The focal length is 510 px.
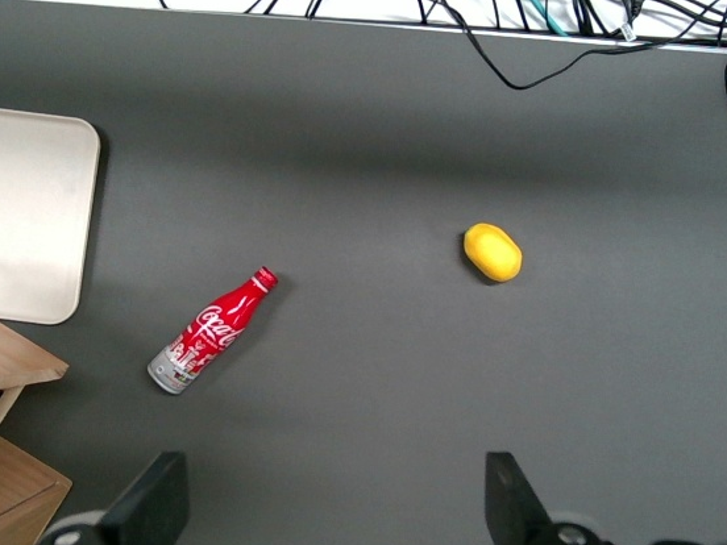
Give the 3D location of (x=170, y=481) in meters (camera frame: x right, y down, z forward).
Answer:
(-0.050, 0.054, 0.129)

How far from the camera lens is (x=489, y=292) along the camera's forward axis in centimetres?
67.1

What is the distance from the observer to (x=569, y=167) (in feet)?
2.243

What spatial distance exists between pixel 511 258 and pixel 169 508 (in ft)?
1.837

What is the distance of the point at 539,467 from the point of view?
2.159 feet

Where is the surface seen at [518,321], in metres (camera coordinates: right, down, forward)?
(0.204, 0.066, 0.669)

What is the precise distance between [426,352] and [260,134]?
36.1cm

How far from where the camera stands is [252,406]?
65.5 centimetres

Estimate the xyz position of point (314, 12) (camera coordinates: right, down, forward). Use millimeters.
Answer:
(-66, -349, 687)

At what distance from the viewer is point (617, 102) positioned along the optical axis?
0.691 meters

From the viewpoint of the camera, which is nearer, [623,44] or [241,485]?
[241,485]

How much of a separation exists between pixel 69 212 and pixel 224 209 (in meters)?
0.204

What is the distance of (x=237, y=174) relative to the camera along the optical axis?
0.673 meters

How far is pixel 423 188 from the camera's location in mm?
677

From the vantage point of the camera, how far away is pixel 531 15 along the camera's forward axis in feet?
2.272

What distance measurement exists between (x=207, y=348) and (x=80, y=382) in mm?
190

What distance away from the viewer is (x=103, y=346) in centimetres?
65.6

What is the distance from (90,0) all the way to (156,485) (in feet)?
2.524

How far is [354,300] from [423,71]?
12.62 inches

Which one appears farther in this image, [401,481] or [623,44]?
[623,44]
